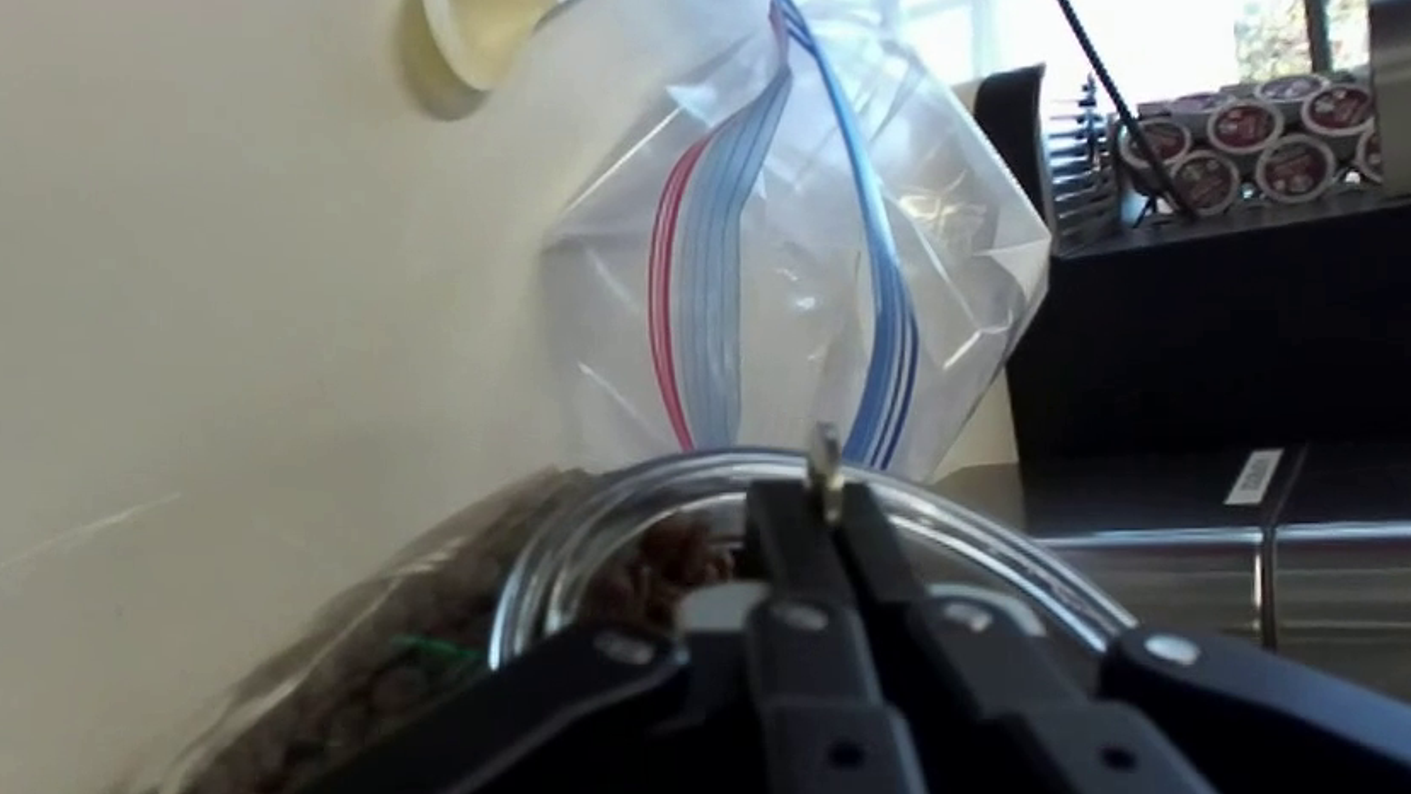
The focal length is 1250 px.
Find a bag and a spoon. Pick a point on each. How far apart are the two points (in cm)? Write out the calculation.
Bag: at (793, 264), depth ≈ 35.0 cm
Spoon: at (489, 4), depth ≈ 35.4 cm
Gap in the image plane ≈ 11.3 cm
Depth gap = 35.4 − 35.0 = 0.4 cm
Straight-line distance = √(gap in the image plane² + depth gap²) = √(11.3² + 0.4²) = 11.3 cm
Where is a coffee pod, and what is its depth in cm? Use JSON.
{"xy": [1299, 166], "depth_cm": 91.8}
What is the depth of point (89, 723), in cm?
24.2
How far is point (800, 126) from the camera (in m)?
0.376
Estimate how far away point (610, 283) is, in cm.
38.1
